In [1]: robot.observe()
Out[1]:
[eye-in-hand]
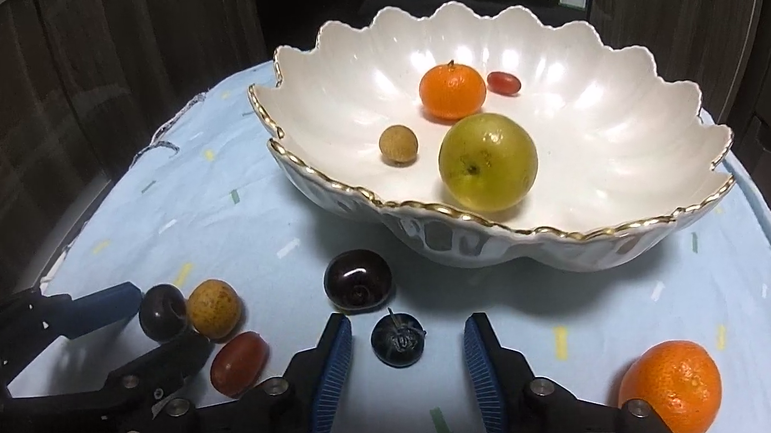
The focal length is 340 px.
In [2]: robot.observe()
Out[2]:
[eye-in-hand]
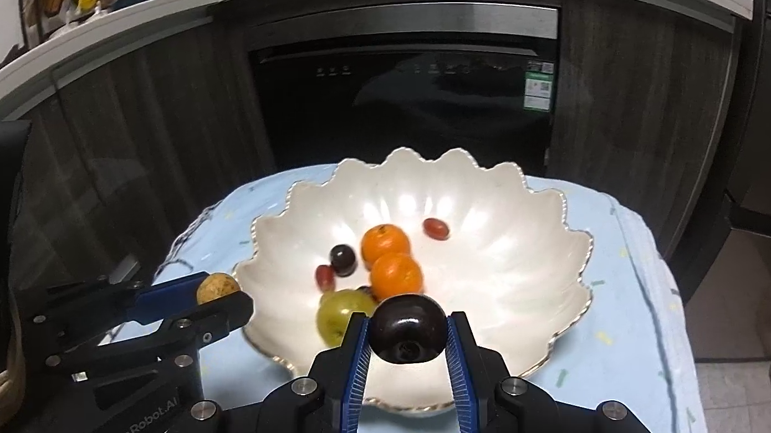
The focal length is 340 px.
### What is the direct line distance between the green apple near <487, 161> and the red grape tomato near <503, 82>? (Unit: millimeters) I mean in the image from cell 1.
145 mm

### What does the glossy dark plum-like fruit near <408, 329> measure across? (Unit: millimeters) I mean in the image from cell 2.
27 mm

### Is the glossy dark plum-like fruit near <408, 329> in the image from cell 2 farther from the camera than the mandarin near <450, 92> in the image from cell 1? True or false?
False

